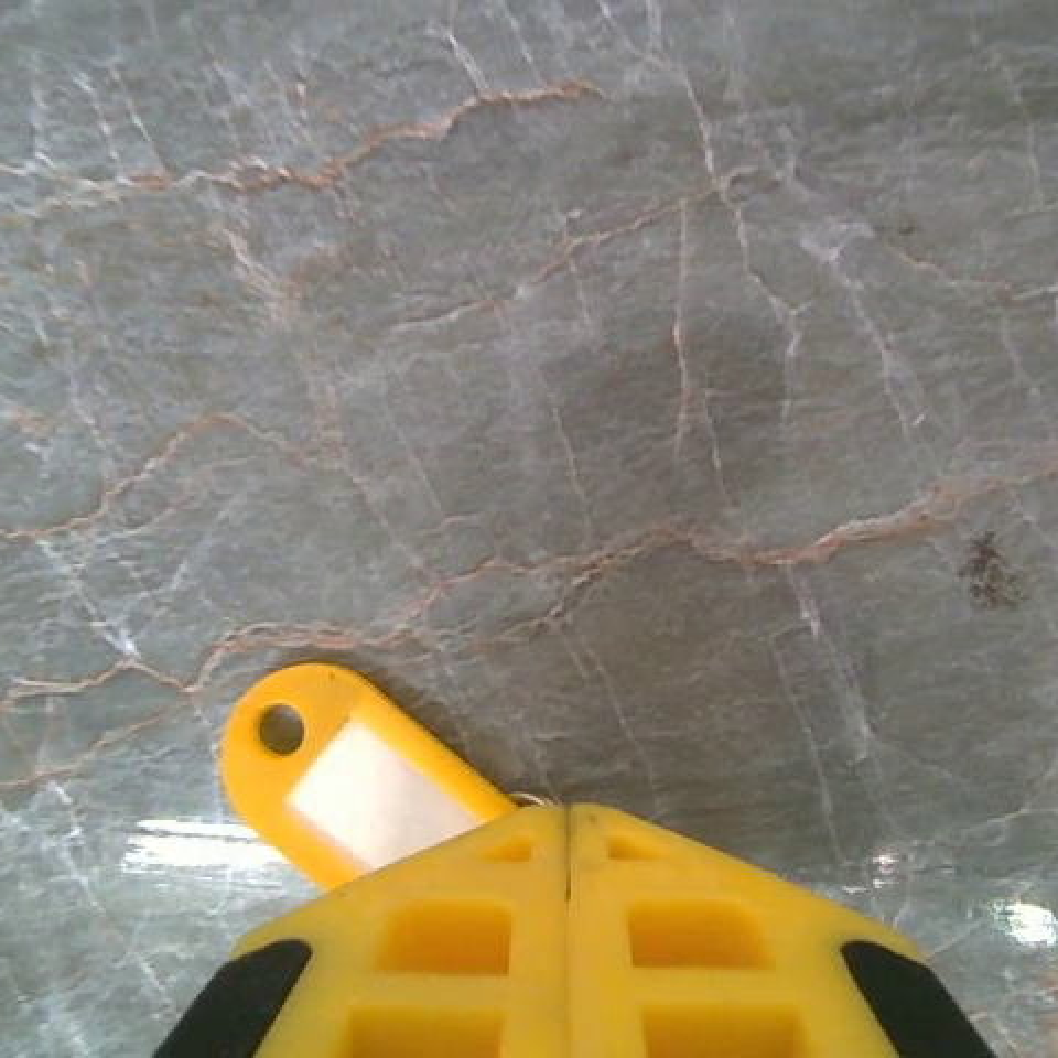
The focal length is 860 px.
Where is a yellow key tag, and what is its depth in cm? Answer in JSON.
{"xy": [331, 772], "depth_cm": 10.3}
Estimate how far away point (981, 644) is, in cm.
9.8
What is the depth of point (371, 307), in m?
0.098
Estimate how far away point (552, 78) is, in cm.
9.3
